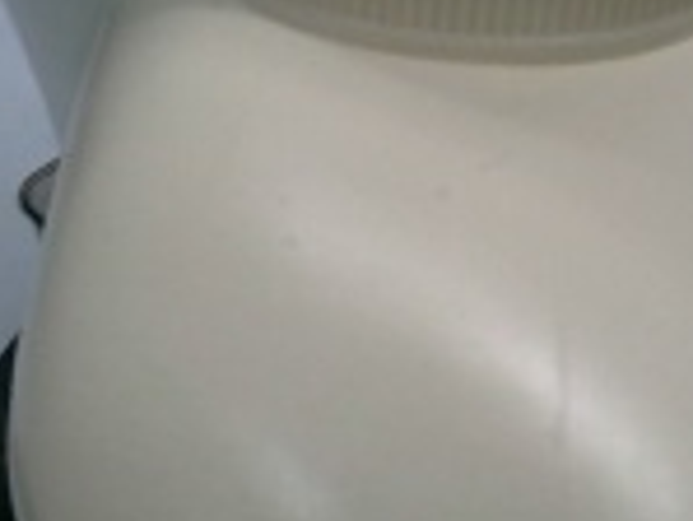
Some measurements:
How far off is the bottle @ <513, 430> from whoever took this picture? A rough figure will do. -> Close to 6 centimetres.
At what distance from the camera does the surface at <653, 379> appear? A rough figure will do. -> About 6 centimetres.
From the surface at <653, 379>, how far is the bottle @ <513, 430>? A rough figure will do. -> Just about 1 centimetre.
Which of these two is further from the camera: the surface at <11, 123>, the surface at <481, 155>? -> The surface at <11, 123> is further.
